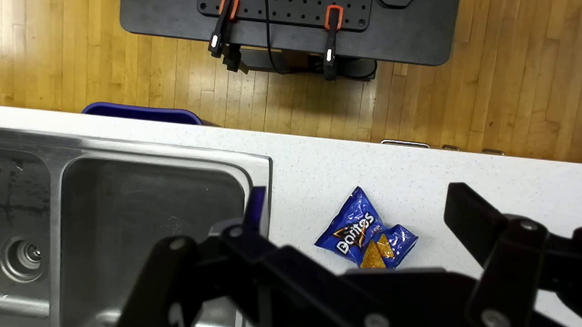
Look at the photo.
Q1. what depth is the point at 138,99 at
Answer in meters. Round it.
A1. approx. 1.49 meters

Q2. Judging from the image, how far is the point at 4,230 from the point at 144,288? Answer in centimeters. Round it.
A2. approx. 88 centimeters

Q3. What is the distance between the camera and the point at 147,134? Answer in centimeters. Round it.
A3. approx. 61 centimeters

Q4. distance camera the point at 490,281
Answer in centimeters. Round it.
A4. approx. 8 centimeters

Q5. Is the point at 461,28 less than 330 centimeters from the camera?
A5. yes

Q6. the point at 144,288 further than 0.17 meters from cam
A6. no

